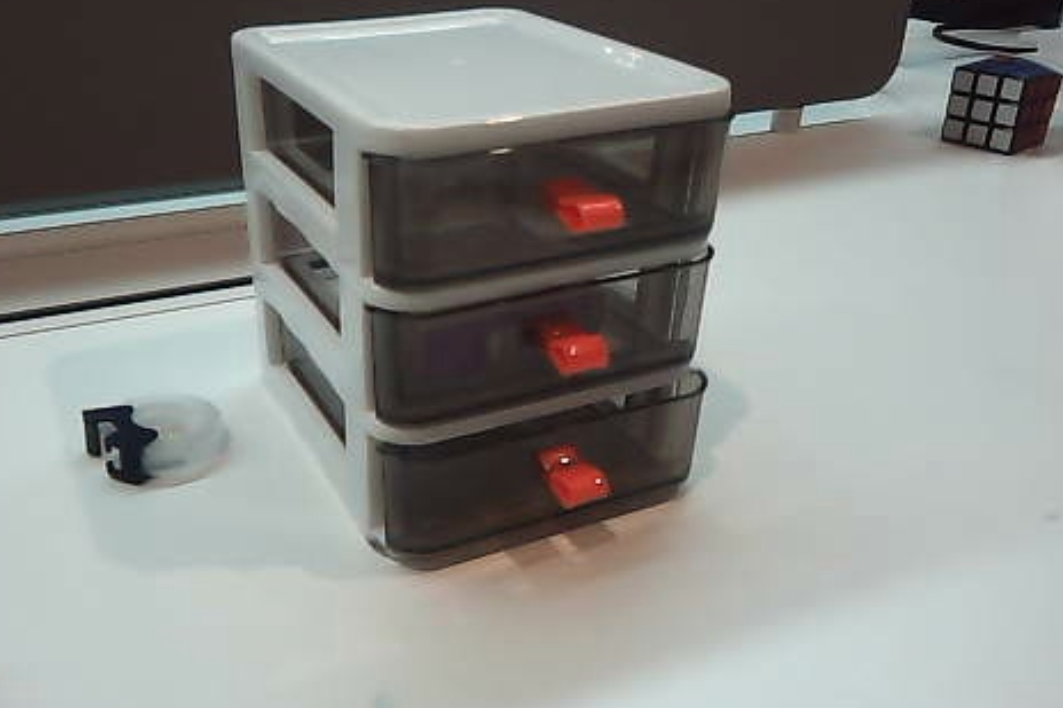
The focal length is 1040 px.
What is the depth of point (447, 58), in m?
0.378
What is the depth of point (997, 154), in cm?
79.8
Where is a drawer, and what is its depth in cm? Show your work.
Pixel: (454, 363)
Edges: (374, 370), (699, 313)
Size in pixels = √((699 − 374)² + (370 − 313)²) = 330 px
True size ≈ 11.7 cm
Depth = focal length × true size / size in pixels = 1040 × 11.7 / 330 = 36.9 cm
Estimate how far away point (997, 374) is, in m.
0.495
